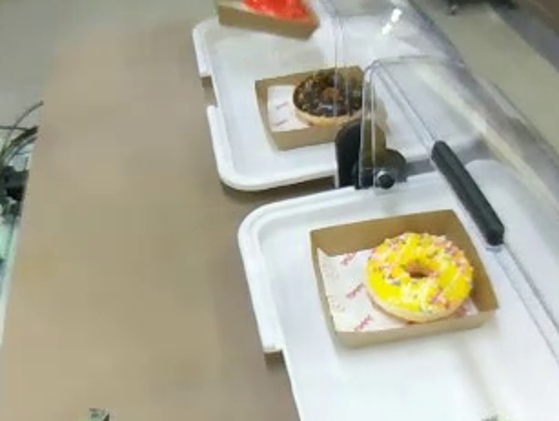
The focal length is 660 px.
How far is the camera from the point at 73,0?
145.50 inches

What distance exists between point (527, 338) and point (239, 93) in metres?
0.511

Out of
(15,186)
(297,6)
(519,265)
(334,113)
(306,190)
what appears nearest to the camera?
(519,265)

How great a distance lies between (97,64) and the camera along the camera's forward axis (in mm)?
1029

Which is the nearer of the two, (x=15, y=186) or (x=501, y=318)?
(x=501, y=318)

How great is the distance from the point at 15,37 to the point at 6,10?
540 millimetres

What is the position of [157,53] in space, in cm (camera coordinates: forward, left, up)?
(103.2, 19.5, 25.3)

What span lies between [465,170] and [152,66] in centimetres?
70.7

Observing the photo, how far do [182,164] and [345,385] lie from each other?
37.4cm

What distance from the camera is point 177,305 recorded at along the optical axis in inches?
24.23

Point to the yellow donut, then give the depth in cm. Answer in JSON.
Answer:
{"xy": [419, 276], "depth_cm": 57.3}

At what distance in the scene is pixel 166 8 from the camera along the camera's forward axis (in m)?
3.377

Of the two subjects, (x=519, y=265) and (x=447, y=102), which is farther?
(x=447, y=102)

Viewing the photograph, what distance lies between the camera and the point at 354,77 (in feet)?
2.682

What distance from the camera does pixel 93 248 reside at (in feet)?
2.270

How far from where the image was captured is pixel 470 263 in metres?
0.573

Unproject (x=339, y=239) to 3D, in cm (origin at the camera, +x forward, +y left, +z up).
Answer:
(62.2, -5.7, -2.7)

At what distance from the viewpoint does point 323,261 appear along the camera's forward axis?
617 millimetres
